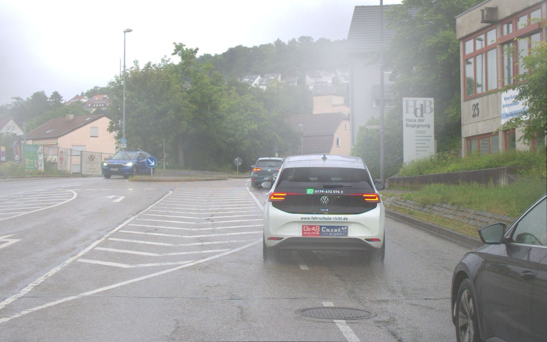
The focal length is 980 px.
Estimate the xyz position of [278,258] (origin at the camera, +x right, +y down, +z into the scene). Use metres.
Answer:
(0.09, 1.23, 13.30)

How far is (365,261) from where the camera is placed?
1336cm

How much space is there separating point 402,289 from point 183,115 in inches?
2310

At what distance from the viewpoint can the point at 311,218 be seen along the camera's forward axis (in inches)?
519

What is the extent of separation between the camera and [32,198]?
31715 mm

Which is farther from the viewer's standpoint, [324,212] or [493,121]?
[493,121]

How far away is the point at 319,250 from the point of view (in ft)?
43.4

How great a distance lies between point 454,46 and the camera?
137 ft

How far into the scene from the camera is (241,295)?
10839 millimetres

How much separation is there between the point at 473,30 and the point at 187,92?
34.1 metres

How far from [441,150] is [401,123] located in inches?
380

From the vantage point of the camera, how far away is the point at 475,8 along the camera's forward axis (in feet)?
139

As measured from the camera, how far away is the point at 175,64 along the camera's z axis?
7285cm

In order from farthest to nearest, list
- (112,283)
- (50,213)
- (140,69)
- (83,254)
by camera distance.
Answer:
(140,69) > (50,213) > (83,254) > (112,283)

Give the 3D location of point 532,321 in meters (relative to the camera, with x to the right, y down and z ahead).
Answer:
(1.52, 0.89, 5.71)

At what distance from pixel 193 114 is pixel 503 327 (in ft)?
212

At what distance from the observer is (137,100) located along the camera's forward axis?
2749 inches

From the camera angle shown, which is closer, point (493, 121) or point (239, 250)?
point (239, 250)

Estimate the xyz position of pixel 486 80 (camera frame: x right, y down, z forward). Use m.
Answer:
(8.40, -3.37, 38.17)

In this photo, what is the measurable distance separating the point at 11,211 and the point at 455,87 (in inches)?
947

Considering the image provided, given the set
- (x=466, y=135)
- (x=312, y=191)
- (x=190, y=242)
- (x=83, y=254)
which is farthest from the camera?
(x=466, y=135)

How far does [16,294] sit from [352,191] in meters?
4.72

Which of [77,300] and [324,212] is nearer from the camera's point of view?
[77,300]
